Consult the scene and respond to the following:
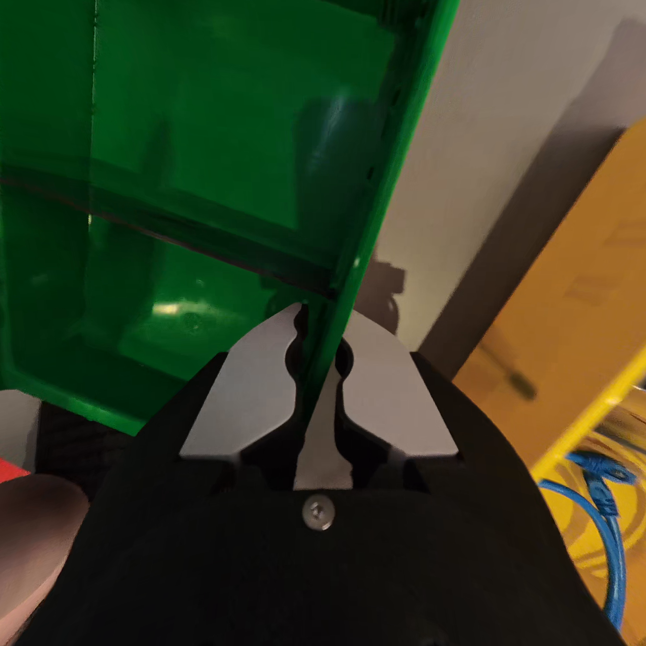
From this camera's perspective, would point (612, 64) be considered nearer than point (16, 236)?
Yes

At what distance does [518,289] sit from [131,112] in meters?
0.258

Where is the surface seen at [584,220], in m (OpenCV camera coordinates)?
(0.128, -0.050, 0.132)

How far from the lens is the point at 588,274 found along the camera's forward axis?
112mm

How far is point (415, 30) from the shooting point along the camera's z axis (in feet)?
0.410

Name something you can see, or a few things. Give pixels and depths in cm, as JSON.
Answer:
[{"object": "green bin", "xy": [353, 265], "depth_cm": 9.2}, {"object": "yellow bin", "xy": [577, 429], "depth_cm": 8.5}]

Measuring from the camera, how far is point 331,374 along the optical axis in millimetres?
207

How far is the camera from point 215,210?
174mm

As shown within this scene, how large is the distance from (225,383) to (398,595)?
0.208 ft

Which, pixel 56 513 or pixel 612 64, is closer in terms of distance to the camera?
pixel 612 64

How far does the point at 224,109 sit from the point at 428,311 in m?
0.174

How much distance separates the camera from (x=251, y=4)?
0.139 meters

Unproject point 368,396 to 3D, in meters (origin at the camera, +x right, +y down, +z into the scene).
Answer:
(0.013, 0.021, 0.079)

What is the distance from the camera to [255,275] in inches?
7.21

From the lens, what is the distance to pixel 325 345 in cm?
10.2

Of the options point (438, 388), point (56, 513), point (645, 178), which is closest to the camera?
point (438, 388)

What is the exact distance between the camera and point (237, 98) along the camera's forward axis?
0.503 feet

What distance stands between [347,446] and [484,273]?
150 millimetres
